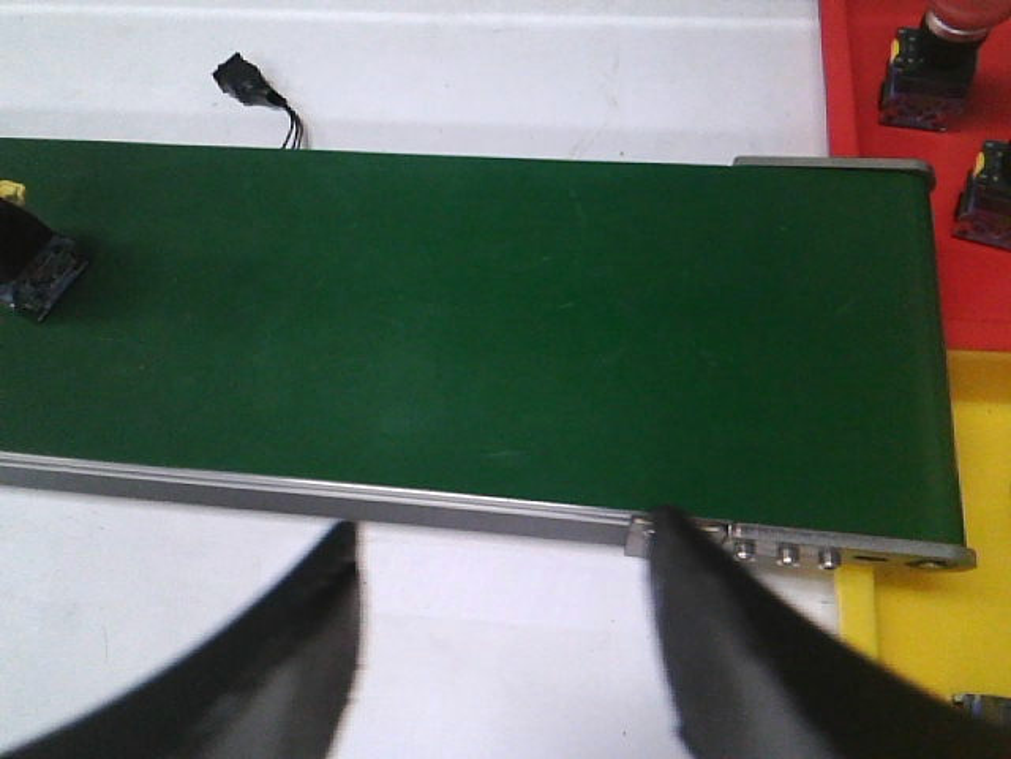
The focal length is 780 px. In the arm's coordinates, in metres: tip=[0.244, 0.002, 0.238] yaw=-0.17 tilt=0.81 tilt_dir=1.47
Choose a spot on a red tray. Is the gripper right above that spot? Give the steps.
Red tray: at (858, 27)
Going straight down, the gripper lands at: (560, 680)
Offset right in the picture: about 0.180 m
Offset up in the picture: about 0.330 m
Picture right, in the arm's axes = (cos(yaw), sin(yaw)) = (cos(-0.17), sin(-0.17)) = (0.986, -0.169)
Picture up, in the arm's axes = (-sin(yaw), cos(yaw)) = (0.169, 0.986)
Move = offset right * picture right + offset up * picture up = 0.180 * (0.986, -0.169) + 0.330 * (0.169, 0.986) = (0.233, 0.295) m
Target = tip + move = (0.244, 0.002) + (0.233, 0.295) = (0.477, 0.297) m
Length of the move = sqrt(0.233^2 + 0.295^2) = 0.376 m
Lined up (within 0.02 m)? 0.376 >= 0.02, so no
